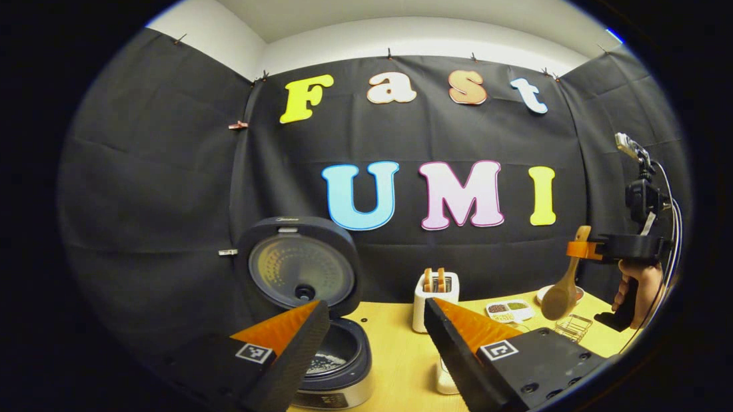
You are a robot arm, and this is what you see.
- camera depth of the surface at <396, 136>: 88.6 centimeters.
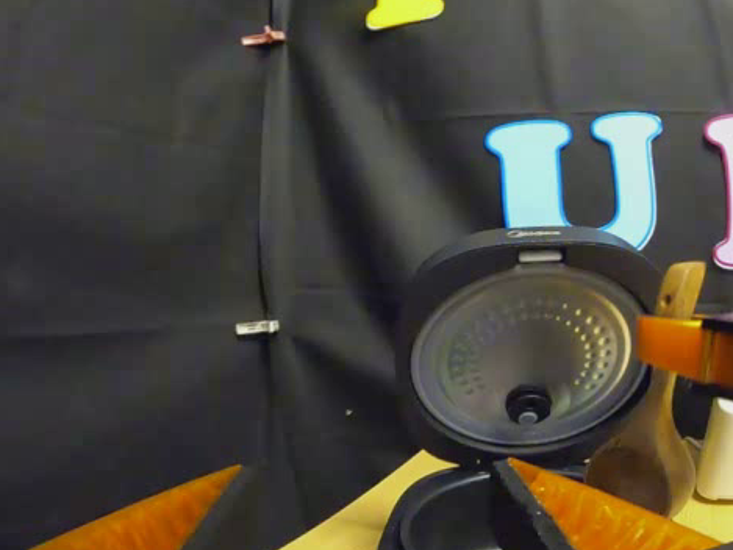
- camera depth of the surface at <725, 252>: 72.7 centimeters.
